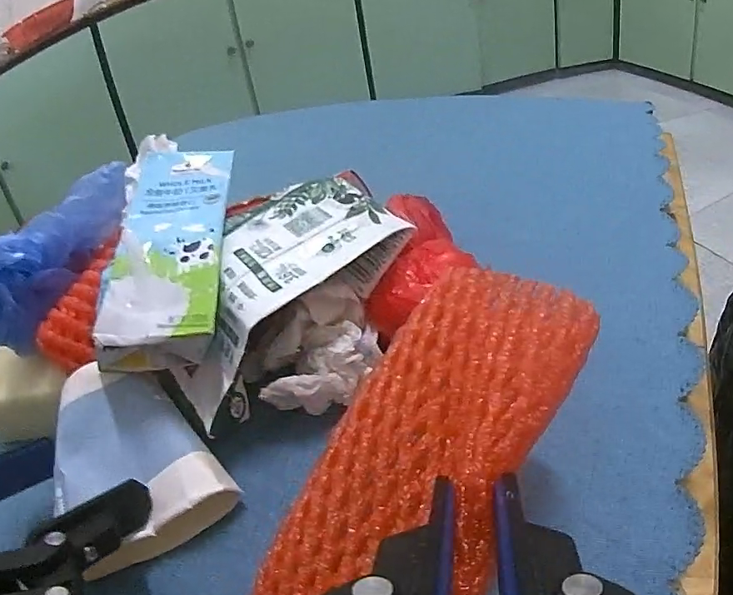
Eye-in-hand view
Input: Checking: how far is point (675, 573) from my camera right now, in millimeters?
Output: 117 millimeters
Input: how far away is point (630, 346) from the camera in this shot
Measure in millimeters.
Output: 191 millimeters
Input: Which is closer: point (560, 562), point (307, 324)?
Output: Point (560, 562)
